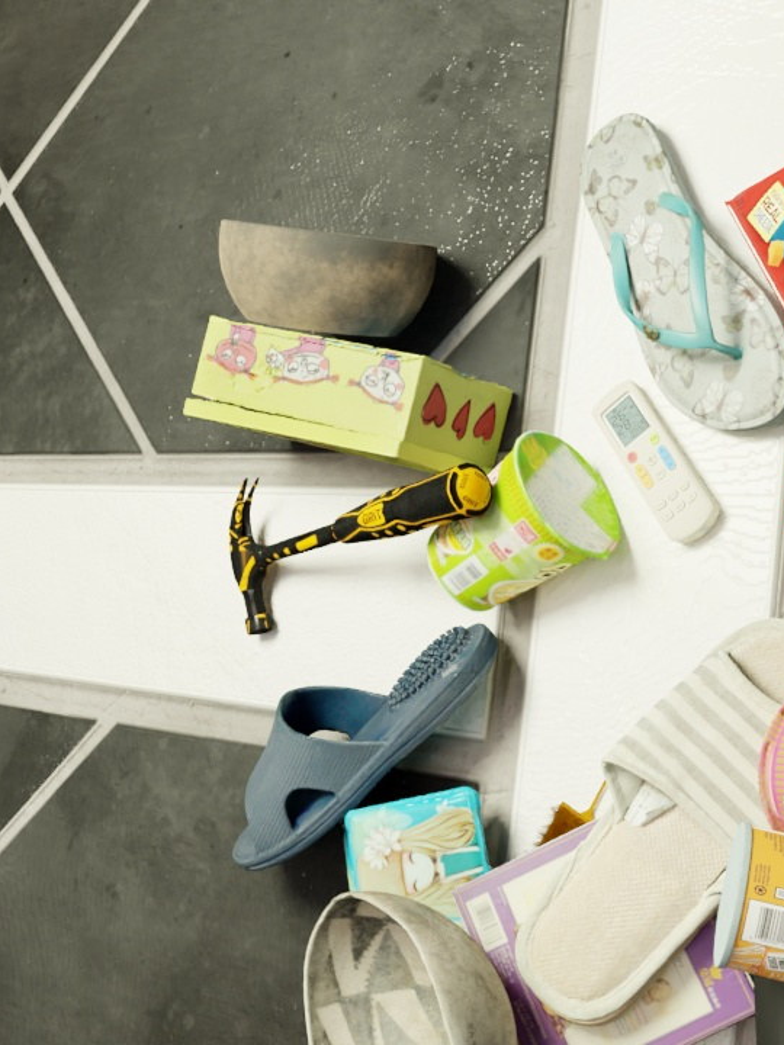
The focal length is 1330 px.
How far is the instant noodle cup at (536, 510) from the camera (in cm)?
91.2
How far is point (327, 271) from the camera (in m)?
0.970
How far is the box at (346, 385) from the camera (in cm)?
99.3
